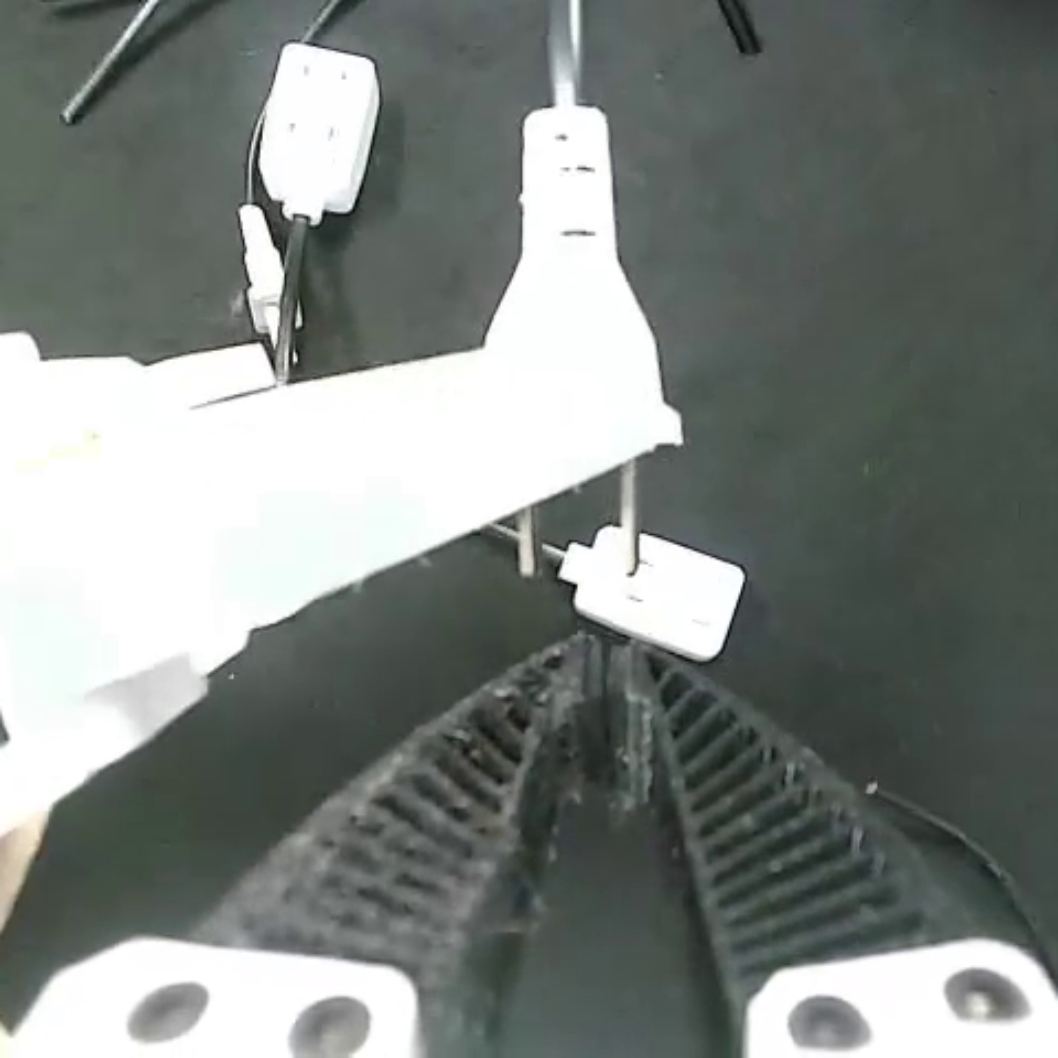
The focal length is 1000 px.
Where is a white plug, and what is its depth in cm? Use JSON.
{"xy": [322, 104], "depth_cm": 33.2}
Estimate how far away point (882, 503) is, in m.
0.36
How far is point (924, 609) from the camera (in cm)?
36.0
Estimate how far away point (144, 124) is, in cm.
33.9
